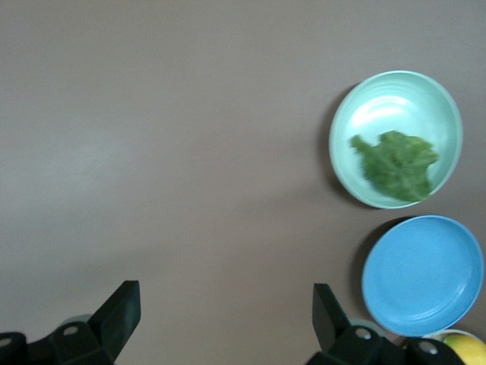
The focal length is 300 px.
Reading the photo right to left like a line of Arabic text, do you come to the pale mint plate @ (x=405, y=102) before or after the photo's centre?
before

Moving the crinkled green lettuce @ (x=396, y=163) away from the photo's centre by pushing: which side is the pusher on, right or left?
left

